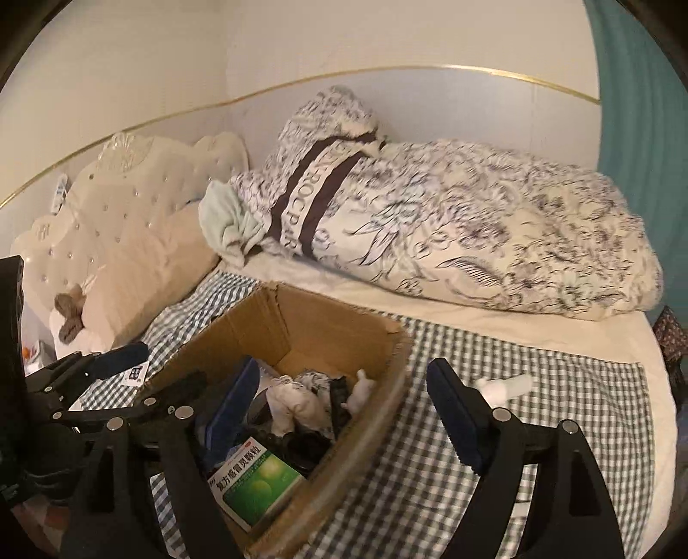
What's the depth of the point at (446, 345) in this frame?
Answer:
about 0.435m
Which one is less deep in the scene, the point at (467, 234) or the point at (205, 131)?
Answer:
the point at (467, 234)
How far is the point at (191, 98) to the point at (446, 345)?
Answer:
about 1.813m
Which is farther away in this picture, the point at (191, 98) or the point at (437, 288)?
Answer:
the point at (191, 98)
Can you tell me whether the point at (250, 267) or the point at (428, 222) is closer to the camera?
Answer:
the point at (428, 222)
